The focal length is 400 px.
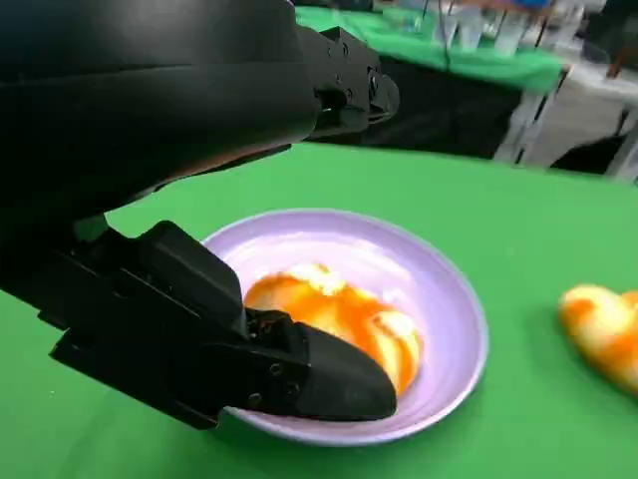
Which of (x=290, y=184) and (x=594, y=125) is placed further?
(x=594, y=125)

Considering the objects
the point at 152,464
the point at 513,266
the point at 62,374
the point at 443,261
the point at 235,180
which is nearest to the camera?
the point at 152,464

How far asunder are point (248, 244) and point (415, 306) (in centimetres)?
13.0

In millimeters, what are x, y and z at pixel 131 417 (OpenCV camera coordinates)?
(-97, 89, 195)

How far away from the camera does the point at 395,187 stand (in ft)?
1.48

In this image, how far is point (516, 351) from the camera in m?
0.26

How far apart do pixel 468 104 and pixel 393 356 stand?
0.88m

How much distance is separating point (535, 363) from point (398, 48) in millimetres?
822

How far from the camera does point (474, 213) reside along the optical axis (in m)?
0.42

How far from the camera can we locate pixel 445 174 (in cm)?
49.9

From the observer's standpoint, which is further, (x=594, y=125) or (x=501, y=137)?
(x=594, y=125)

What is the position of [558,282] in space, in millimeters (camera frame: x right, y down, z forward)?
(198, 35, 329)

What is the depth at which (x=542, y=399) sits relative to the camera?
230mm

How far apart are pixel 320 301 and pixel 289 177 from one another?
251mm

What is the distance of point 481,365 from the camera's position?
0.700ft

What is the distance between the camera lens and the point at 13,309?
9.58 inches

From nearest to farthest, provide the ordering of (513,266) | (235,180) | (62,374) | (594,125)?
(62,374) < (513,266) < (235,180) < (594,125)

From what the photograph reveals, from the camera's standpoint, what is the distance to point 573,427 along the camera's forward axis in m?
0.22

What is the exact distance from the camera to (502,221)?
0.41m

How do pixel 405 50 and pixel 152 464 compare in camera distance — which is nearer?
pixel 152 464

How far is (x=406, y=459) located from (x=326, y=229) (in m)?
0.18

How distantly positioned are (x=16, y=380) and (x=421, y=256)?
0.855 ft

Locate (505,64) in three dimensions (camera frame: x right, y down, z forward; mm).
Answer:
(408, -398, 874)
